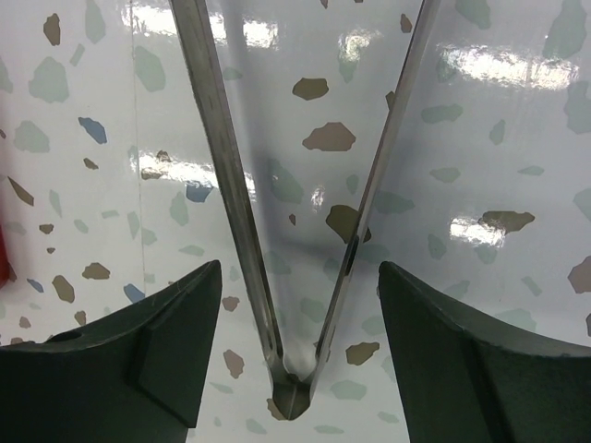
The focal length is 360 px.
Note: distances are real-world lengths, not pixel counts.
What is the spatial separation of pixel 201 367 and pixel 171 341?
3.3 cm

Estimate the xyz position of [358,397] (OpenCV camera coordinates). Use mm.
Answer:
(30, 92, 196)

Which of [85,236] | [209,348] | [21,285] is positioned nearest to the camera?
[209,348]

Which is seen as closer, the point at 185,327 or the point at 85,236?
the point at 185,327

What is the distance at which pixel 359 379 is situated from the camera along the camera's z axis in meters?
0.191

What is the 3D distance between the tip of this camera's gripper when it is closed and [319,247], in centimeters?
2.1

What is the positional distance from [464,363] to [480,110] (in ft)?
0.315

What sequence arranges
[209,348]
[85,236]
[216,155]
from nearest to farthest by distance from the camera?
[209,348] < [216,155] < [85,236]

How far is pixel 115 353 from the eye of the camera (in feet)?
0.217

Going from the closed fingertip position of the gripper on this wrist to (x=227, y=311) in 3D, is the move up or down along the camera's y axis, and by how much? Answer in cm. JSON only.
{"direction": "down", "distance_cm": 2.7}

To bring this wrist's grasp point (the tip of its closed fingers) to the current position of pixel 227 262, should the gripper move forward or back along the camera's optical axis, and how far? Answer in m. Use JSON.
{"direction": "forward", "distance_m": 0.032}

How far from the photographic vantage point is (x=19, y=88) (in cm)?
16.9

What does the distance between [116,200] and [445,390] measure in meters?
0.168

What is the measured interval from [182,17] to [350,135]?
0.260ft

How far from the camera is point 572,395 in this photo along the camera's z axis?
0.158ft

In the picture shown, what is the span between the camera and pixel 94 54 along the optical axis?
154 mm

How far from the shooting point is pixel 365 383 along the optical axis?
0.191 meters

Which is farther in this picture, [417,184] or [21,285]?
[21,285]

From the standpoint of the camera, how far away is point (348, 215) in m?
0.157

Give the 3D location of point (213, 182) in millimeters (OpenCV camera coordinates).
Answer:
(-40, -20, 165)

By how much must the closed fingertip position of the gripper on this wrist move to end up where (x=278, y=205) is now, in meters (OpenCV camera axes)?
(-0.009, -0.028, 0.013)

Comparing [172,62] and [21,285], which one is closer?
[172,62]

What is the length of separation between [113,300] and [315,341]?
0.393 ft

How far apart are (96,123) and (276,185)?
0.090 m

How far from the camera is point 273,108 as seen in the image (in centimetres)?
14.6

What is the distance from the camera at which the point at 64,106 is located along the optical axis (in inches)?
6.59

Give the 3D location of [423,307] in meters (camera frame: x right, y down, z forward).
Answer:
(0.032, 0.021, 0.096)
